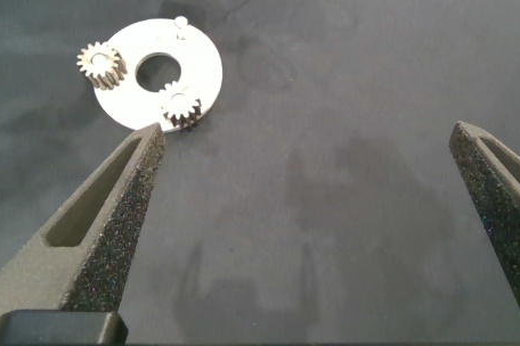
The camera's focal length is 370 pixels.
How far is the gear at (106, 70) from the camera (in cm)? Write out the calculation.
Physical size ≈ 4.8 cm
Edges: (87, 48), (119, 84)
Apparent size = √((119 − 87)² + (84 − 48)²) = 48 px
Depth = focal length × physical size / apparent size = 370 × 4.8 / 48 = 37.0 cm
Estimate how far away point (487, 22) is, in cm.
46.7
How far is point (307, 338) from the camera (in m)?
0.341
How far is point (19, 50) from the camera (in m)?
0.409
